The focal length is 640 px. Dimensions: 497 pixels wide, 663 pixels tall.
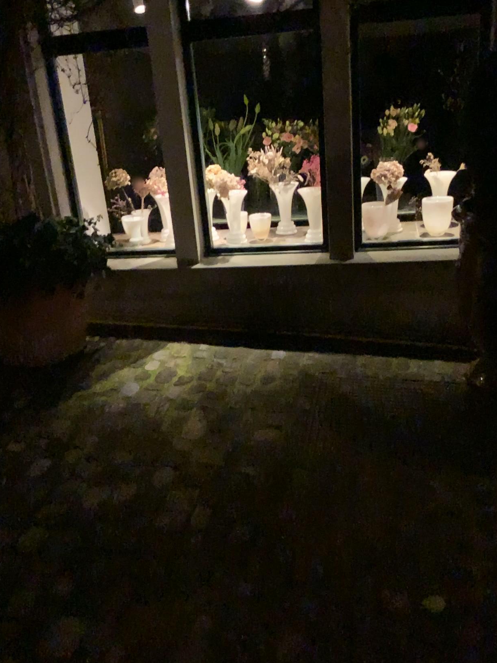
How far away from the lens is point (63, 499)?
2.17m

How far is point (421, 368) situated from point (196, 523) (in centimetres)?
146

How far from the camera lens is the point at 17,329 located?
2980mm

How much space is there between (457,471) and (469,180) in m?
1.12

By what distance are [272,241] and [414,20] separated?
1271 mm

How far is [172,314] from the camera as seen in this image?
3473 millimetres

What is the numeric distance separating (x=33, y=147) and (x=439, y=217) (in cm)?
217

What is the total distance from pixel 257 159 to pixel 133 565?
2642 mm

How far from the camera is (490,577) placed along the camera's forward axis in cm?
179

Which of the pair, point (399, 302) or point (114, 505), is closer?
point (114, 505)

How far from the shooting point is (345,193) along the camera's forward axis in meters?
3.25

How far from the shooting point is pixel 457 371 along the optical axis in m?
2.99

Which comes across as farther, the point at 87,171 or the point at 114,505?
the point at 87,171

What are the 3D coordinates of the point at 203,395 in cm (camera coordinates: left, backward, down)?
(20, -283, 28)

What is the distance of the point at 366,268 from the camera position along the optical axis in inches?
126

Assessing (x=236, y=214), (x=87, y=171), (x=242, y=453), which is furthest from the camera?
(x=87, y=171)

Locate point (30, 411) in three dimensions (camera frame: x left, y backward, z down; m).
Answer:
(0.92, -2.73, 0.33)

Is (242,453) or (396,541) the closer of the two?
(396,541)

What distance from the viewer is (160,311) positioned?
3.49 metres

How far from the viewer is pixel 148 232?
3.85 metres

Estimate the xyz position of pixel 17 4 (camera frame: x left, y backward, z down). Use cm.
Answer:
(102, -284, -145)

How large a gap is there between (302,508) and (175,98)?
6.81 ft

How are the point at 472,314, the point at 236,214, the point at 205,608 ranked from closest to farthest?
the point at 205,608, the point at 472,314, the point at 236,214
